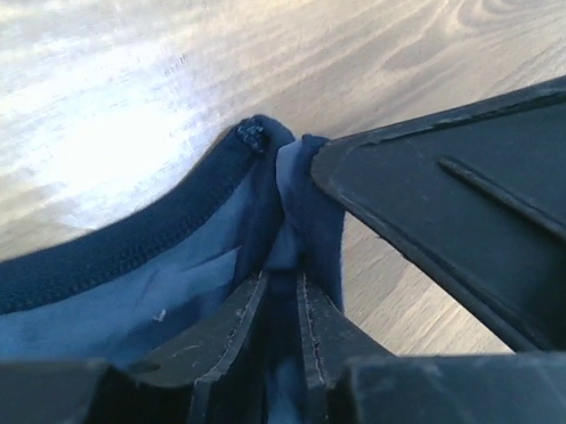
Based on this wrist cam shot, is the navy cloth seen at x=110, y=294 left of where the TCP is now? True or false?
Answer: true
